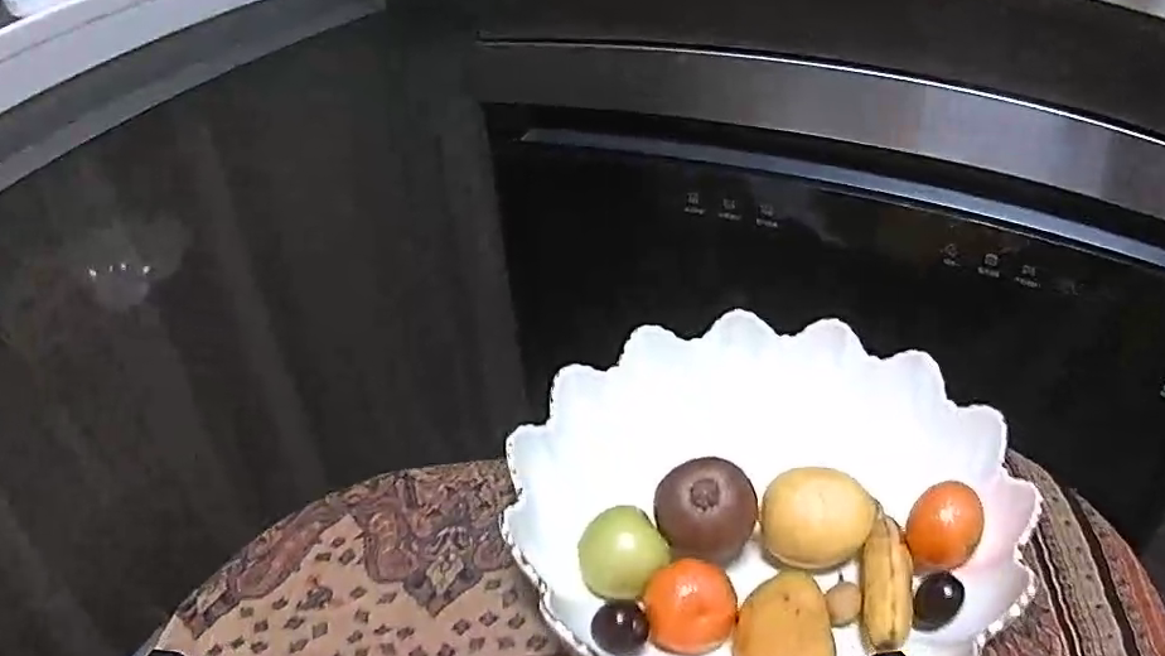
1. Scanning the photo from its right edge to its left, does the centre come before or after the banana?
After
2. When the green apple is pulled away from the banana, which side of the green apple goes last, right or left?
Right
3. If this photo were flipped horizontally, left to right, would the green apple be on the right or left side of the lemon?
Right
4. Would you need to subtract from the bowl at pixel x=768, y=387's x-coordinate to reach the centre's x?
Yes
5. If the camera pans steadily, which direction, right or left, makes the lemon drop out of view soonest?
Left
